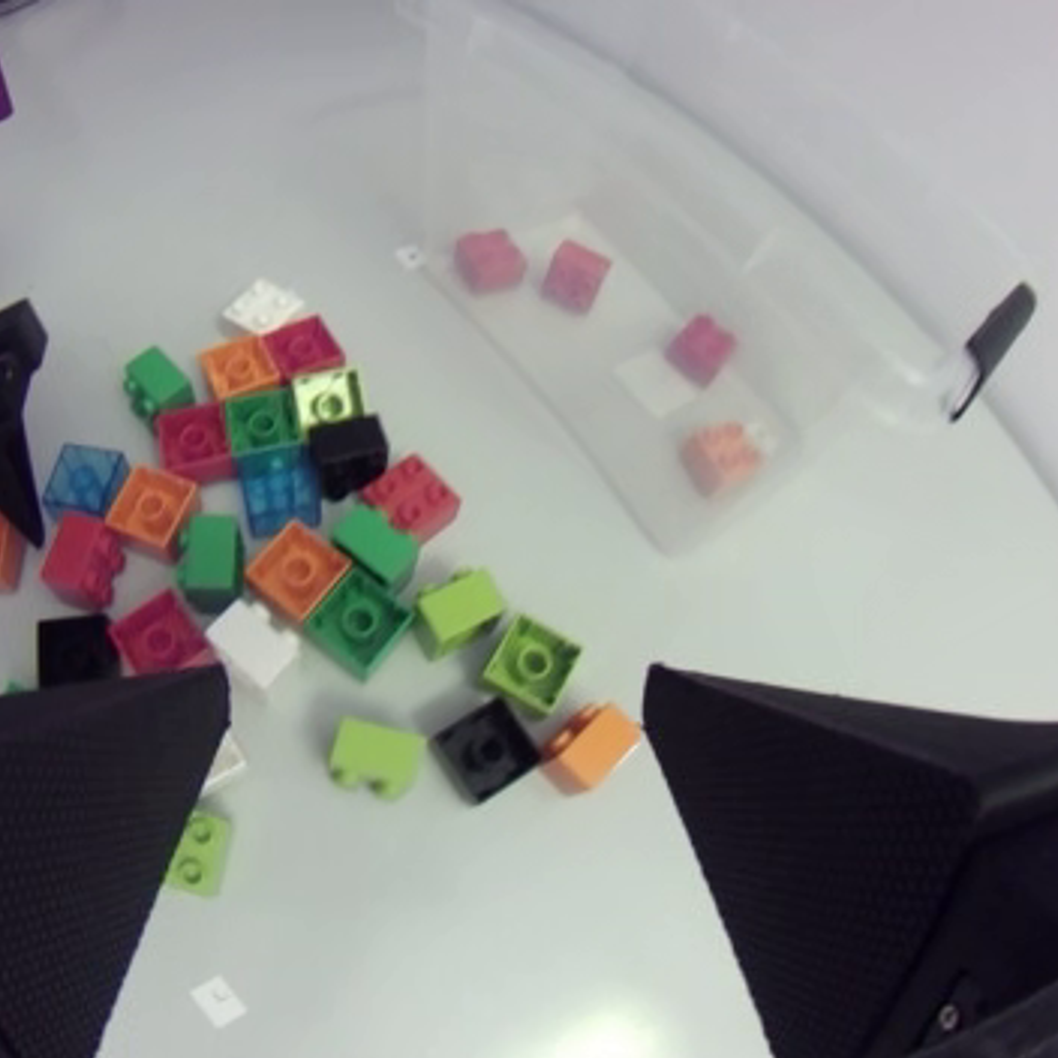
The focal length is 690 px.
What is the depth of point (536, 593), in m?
0.303
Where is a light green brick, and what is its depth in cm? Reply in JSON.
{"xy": [461, 605], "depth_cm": 26.2}
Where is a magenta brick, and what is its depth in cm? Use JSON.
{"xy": [488, 256], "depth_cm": 32.5}
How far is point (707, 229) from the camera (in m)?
0.185
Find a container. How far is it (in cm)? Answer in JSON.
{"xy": [635, 136], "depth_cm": 19.1}
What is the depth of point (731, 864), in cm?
7.8
